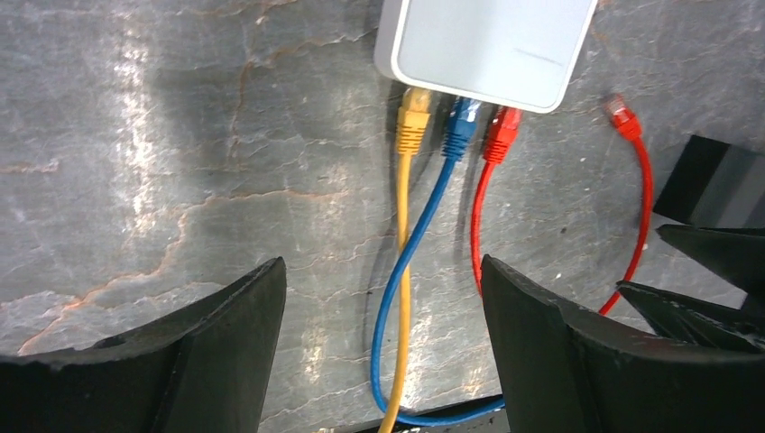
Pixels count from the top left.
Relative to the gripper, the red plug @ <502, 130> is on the right.
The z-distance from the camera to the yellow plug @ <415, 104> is 0.188 meters.
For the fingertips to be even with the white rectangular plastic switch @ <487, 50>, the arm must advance 0.095 meters.
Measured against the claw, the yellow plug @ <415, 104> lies right.
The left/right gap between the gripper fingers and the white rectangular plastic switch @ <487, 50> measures 0.049 meters to the right.
